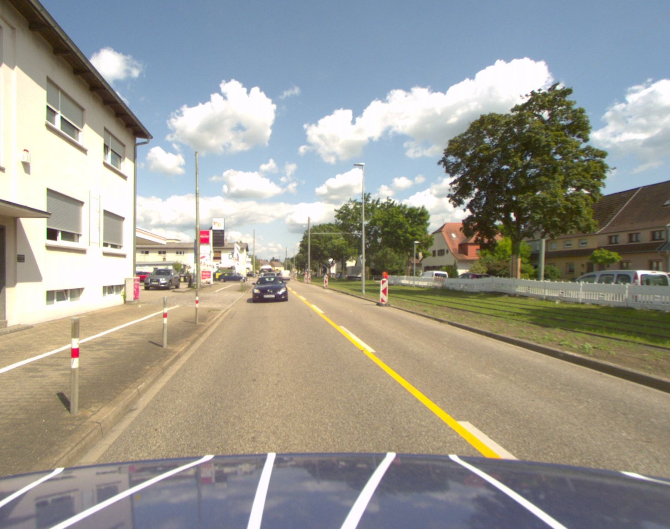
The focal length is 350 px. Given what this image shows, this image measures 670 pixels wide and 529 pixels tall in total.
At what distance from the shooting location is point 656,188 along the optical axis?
4069 centimetres

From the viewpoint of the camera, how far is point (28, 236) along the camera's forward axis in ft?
24.4

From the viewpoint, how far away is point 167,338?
303 inches

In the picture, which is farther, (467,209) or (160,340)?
(467,209)

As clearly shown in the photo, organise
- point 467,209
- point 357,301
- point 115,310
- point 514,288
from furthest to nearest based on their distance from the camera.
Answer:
1. point 467,209
2. point 514,288
3. point 357,301
4. point 115,310

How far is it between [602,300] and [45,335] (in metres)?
21.4

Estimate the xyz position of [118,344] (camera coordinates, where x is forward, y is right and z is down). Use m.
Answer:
(6.85, -4.69, 1.72)

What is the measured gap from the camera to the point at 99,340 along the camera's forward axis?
6.96 meters

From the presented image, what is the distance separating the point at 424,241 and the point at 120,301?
3517cm

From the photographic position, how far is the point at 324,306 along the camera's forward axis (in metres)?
15.9

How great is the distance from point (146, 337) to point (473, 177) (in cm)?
2485

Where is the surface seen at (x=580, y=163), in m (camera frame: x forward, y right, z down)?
(23.24, 13.42, -5.63)

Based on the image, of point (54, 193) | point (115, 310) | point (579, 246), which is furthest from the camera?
point (579, 246)

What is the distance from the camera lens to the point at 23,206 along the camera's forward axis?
23.9 ft

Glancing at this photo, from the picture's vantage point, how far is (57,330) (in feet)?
25.4

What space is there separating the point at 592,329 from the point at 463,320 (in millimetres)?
3259

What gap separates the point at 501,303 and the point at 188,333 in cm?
1699

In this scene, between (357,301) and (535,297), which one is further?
(535,297)

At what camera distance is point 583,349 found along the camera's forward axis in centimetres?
855

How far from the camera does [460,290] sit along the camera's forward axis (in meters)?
29.0

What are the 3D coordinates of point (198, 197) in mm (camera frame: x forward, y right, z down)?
(26747, -11049, -5339)

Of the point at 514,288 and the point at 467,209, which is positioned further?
the point at 467,209

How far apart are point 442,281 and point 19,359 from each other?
30748 mm
